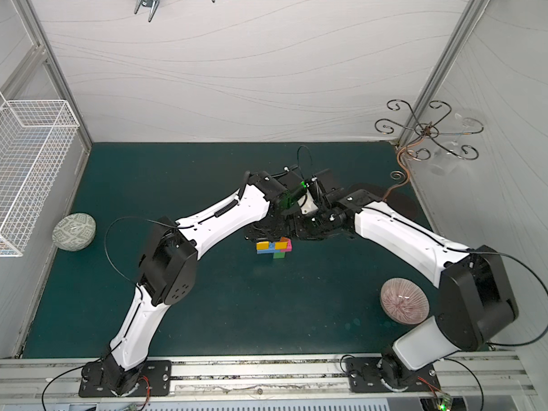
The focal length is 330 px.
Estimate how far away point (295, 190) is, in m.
0.729
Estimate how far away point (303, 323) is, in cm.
83.4
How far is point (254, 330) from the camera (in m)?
0.818
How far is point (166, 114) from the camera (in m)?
1.179
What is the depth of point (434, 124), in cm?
83.7
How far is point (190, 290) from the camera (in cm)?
57.6
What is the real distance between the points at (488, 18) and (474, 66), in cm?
12.2
